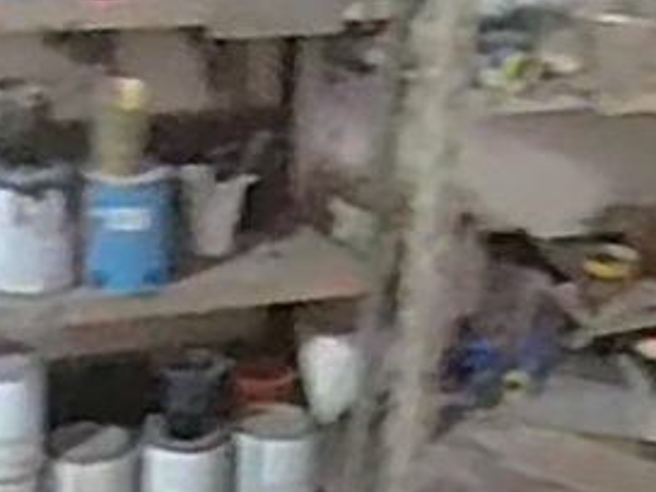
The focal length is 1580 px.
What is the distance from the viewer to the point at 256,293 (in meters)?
1.899

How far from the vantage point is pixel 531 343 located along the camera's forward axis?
214.2 centimetres

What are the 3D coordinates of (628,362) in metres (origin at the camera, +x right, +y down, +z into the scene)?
(0.399, 0.157, 2.194)

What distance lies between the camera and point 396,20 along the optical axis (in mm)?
1896

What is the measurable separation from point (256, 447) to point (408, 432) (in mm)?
196

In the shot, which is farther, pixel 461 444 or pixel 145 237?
pixel 461 444

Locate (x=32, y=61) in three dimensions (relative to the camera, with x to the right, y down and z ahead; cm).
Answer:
(-34.1, -21.4, 180.8)

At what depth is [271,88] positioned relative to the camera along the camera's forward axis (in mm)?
2064

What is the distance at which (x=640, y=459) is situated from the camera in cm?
222.4

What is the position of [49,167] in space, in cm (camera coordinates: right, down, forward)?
(-32.0, -9.0, 180.1)

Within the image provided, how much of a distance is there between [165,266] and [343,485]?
0.449 meters

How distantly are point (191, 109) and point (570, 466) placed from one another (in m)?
0.695

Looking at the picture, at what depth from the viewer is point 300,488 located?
2.066m

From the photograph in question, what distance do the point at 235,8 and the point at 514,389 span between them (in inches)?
26.02

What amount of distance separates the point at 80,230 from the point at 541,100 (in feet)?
1.831

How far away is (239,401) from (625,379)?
0.536 m

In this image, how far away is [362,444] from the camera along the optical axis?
2.085 m

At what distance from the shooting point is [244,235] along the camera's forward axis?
2056mm

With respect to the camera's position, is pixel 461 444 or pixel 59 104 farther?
pixel 461 444

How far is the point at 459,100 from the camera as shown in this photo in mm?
1850
